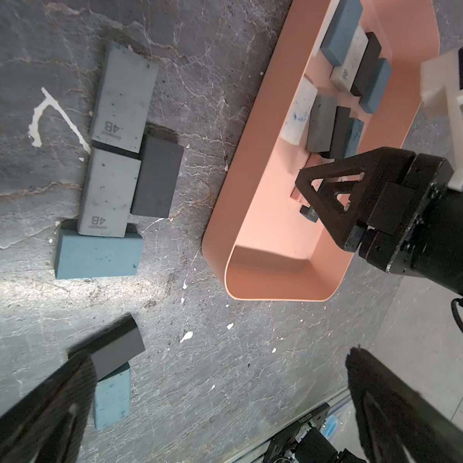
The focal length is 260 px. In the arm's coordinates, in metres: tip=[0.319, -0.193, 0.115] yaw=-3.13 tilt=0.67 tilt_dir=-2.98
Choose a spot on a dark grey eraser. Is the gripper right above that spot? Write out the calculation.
Dark grey eraser: pixel (162, 153)
Where the gripper would land: (132, 262)
Gap right in the picture ≈ 0.026 m
Gap up in the picture ≈ 0.061 m
Picture right, in the arm's axes = (cos(yaw), sin(yaw)) = (cos(-3.13), sin(-3.13)) = (-1.000, -0.012)
Picture up, in the arm's axes = (-sin(yaw), cos(yaw)) = (0.012, -1.000)
Move = gap right × picture right + gap up × picture up = 0.026 × (-1.000, -0.012) + 0.061 × (0.012, -1.000) = (-0.025, -0.061) m
New position = tip + move = (0.319, -0.193) + (-0.025, -0.061) = (0.294, -0.254) m
Length of the move = √((-0.025)² + (-0.061)²) = 0.066 m
Lined up (within 0.02 m)? 0.066 ≥ 0.02, so no
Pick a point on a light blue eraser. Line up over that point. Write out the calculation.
Light blue eraser: pixel (375, 89)
Where the gripper would land: (132, 262)
Gap right in the picture ≈ 0.257 m
Gap up in the picture ≈ 0.101 m
Picture right, in the arm's axes = (cos(yaw), sin(yaw)) = (cos(-3.13), sin(-3.13)) = (-1.000, -0.012)
Picture up, in the arm's axes = (-sin(yaw), cos(yaw)) = (0.012, -1.000)
Move = gap right × picture right + gap up × picture up = 0.257 × (-1.000, -0.012) + 0.101 × (0.012, -1.000) = (-0.256, -0.104) m
New position = tip + move = (0.319, -0.193) + (-0.256, -0.104) = (0.063, -0.297) m
Length of the move = √((-0.256)² + (-0.104)²) = 0.276 m
Lined up already (within 0.02 m)? 0.276 ≥ 0.02, so no
